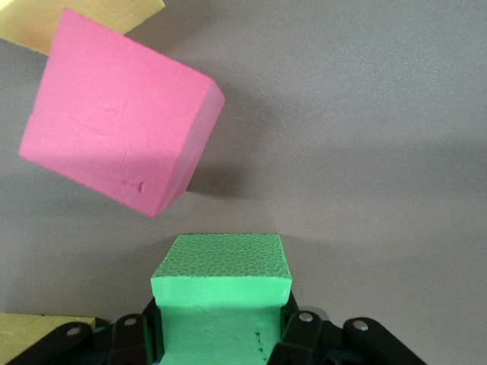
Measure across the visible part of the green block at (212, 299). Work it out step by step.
Actual size ≈ 5.4 cm
Edge pixels: (156, 299), (287, 299)
Size in pixels = 287 - 156 = 131 px
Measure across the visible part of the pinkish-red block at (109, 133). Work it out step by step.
Actual size ≈ 5.6 cm
Edge pixels: (86, 185), (148, 49)
Size in pixels = √((148 - 86)² + (185 - 49)²) = 149 px
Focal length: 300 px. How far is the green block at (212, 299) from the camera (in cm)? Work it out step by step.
Distance = focal length · actual size / size in pixels = 300 · 5.4 / 131 = 12.4 cm
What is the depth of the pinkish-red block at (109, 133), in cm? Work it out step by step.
Distance = focal length · actual size / size in pixels = 300 · 5.6 / 149 = 11.3 cm
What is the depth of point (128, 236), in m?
0.181
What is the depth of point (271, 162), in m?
0.171
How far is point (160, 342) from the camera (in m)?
0.126
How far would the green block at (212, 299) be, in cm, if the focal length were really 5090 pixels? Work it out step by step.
Distance = focal length · actual size / size in pixels = 5090 · 5.4 / 131 = 209.8 cm
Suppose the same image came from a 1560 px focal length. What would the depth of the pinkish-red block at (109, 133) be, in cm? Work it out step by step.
Distance = focal length · actual size / size in pixels = 1560 · 5.6 / 149 = 58.6 cm
